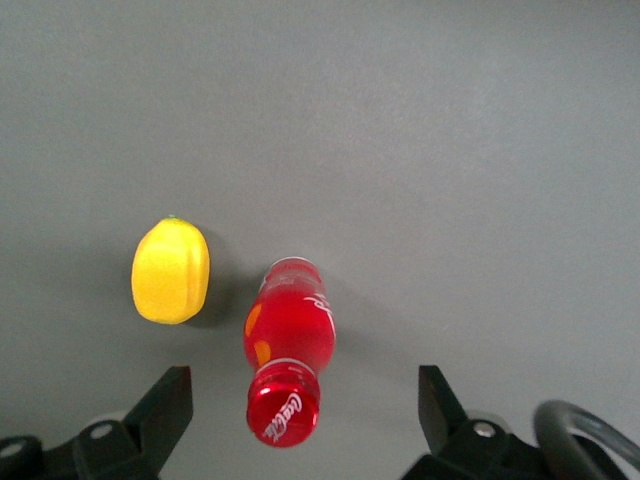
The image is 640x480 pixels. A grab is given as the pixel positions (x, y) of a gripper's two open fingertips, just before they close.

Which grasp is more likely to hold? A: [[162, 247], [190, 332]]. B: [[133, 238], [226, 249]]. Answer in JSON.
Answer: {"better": "B", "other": "finger_hits_object"}

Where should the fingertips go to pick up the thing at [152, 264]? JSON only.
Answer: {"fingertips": [[188, 325], [189, 208]]}

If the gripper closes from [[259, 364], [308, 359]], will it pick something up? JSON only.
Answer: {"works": false, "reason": "too_narrow"}

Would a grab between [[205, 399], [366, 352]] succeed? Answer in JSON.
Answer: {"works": true}

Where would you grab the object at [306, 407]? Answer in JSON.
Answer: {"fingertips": [[226, 373], [342, 376]]}

